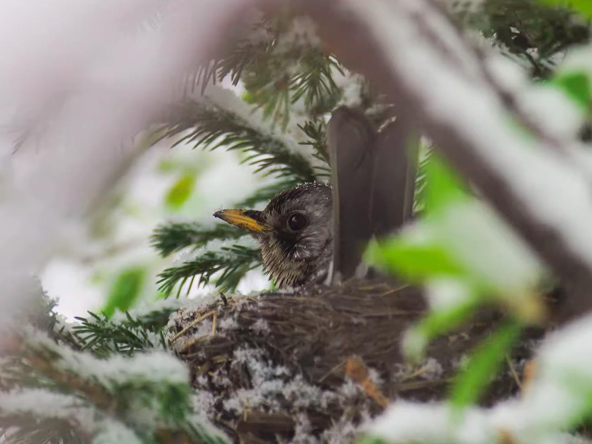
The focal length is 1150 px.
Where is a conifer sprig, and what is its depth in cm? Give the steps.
Position in the image: (235, 138)
Opposite edges: (175, 114), (313, 172)
Span in pixels = √((313 − 175)² + (172 − 114)²) = 150 px
Physical span ≈ 6.7 cm
Distance = focal length × physical span / span in pixels = 1150 × 6.7 / 150 = 51.4 cm
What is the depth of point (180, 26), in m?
0.33
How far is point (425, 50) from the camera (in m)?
0.30
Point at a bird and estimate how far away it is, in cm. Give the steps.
Position in the image: (338, 208)
Opposite edges: (269, 274), (407, 131)
Span in pixels = √((407 − 269)² + (274 − 131)²) = 199 px
Physical span ≈ 8.2 cm
Distance = focal length × physical span / span in pixels = 1150 × 8.2 / 199 = 47.4 cm
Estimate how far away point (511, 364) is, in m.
0.42
